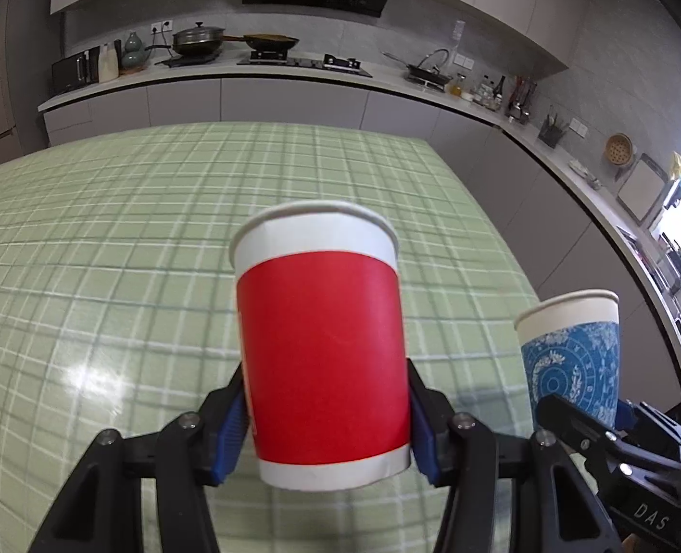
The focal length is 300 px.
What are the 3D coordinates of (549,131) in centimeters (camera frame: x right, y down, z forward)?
(148.7, -103.5, 149.6)

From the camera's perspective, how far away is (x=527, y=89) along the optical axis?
1583 millimetres

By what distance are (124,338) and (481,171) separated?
80.26 inches

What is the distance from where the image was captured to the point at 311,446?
71 millimetres

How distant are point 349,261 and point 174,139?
0.456m

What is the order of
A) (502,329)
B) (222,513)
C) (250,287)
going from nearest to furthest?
(250,287) → (222,513) → (502,329)

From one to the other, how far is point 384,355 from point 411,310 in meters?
0.164

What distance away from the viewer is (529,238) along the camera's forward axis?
1.344 metres

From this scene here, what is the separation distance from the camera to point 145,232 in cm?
24.1

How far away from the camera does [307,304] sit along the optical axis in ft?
0.260

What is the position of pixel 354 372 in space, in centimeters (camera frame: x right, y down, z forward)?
(0.4, 2.6, 7.7)

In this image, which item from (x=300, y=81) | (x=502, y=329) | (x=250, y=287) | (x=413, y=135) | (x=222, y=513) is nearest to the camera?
(x=250, y=287)

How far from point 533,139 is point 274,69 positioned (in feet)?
5.273

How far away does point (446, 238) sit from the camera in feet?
1.066

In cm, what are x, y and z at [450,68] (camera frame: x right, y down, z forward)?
(81.9, -151.7, 163.2)

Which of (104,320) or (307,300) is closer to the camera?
(307,300)

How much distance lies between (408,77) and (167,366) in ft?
6.736

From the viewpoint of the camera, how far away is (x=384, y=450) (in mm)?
74

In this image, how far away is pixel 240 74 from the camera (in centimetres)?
118.2

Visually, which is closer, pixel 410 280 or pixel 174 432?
pixel 174 432

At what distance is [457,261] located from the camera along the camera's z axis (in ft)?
0.983

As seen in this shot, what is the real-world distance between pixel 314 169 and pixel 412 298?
0.736 feet

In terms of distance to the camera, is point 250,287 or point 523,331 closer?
point 250,287
